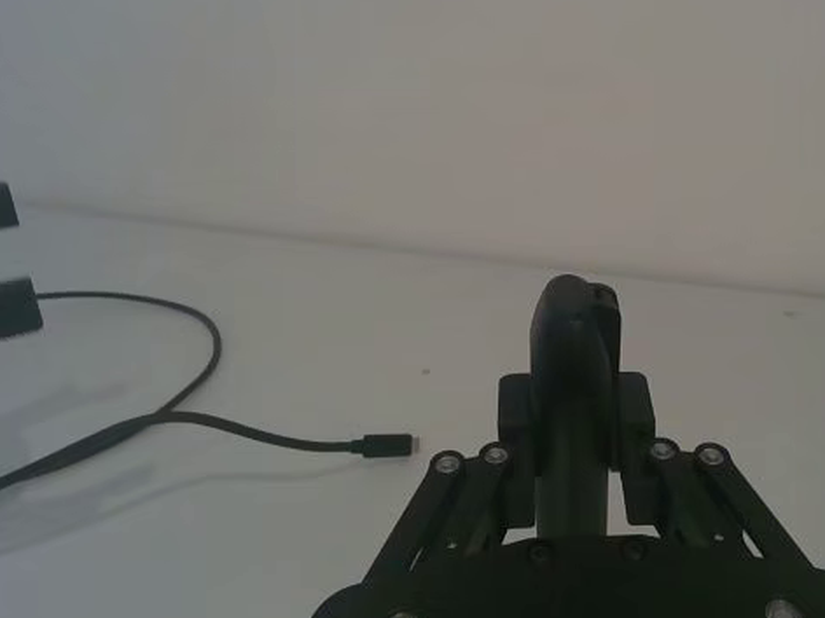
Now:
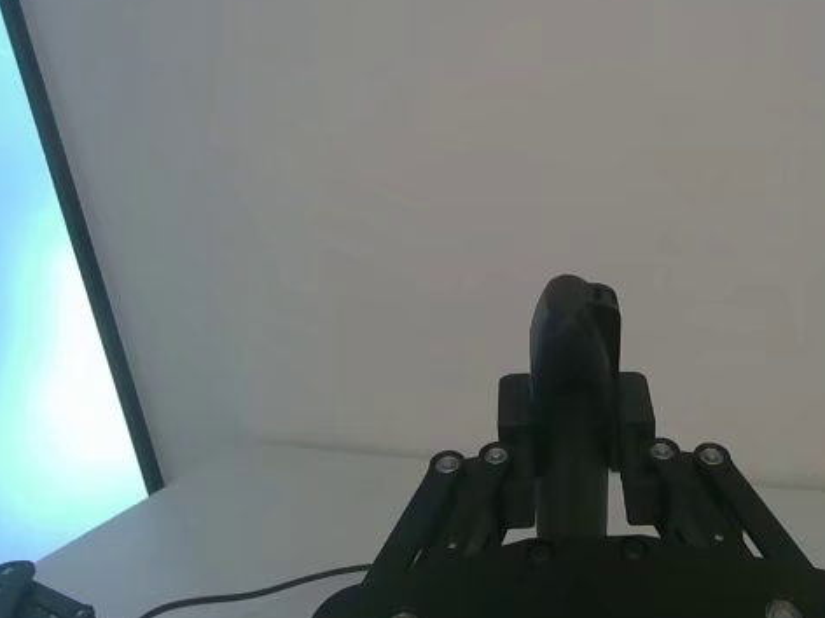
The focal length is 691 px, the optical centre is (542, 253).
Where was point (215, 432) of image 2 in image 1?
out of view
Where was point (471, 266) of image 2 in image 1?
[236, 9]
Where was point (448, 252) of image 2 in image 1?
out of view
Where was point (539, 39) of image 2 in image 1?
out of view
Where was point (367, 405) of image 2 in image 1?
[109, 162]
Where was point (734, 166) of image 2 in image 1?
out of view
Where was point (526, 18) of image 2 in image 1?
out of view
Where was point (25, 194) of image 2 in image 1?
out of view
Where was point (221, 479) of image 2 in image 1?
out of view
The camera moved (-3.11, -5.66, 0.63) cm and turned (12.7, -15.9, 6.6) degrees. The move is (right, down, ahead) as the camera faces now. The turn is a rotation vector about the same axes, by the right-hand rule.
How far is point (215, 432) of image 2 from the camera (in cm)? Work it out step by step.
Same point in image 1: out of view, so can't triangulate
Estimated depth ≈ 83.3 cm
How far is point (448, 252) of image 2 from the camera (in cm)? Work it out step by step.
Same point in image 1: out of view, so can't triangulate
Estimated depth ≈ 61.9 cm
